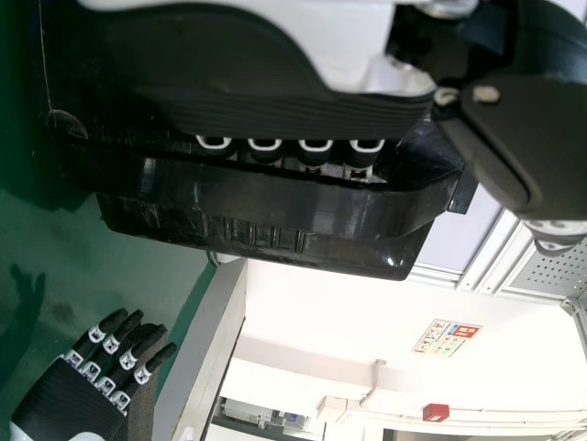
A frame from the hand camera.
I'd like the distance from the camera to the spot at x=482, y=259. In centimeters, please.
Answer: 76.1 cm from the camera.
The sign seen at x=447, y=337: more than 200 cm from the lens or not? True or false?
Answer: False
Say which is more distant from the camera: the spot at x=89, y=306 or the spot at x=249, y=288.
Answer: The spot at x=249, y=288 is further.
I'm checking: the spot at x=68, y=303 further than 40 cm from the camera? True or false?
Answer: False
